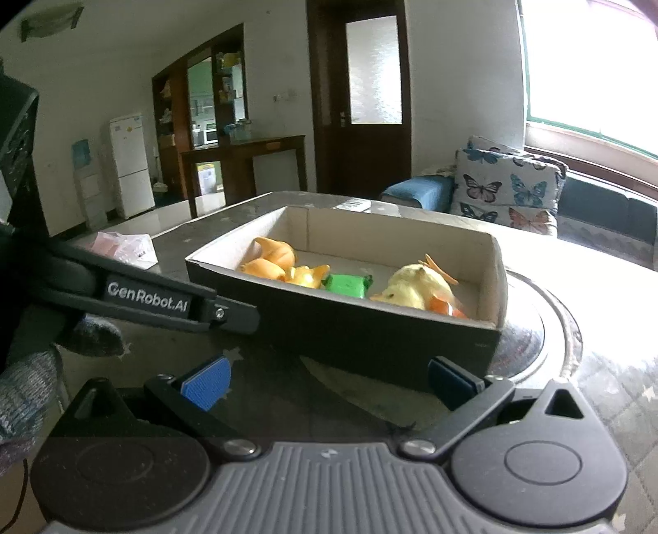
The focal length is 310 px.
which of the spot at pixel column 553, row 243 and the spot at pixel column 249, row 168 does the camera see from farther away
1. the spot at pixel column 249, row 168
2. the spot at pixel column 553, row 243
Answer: 1
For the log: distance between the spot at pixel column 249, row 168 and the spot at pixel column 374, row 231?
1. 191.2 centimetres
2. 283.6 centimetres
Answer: 2
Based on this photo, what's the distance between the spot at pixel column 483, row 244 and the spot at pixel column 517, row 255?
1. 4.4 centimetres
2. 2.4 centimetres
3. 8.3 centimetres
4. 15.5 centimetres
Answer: 4
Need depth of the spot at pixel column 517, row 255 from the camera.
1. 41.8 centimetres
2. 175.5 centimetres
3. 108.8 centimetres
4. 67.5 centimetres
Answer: 1
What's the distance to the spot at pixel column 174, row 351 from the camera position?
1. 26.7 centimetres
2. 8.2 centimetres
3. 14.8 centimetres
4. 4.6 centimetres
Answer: 1
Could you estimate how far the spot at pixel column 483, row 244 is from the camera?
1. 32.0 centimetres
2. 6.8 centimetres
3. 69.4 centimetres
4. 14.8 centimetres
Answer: 1
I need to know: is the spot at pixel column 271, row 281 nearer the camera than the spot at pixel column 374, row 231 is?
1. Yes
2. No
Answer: 1
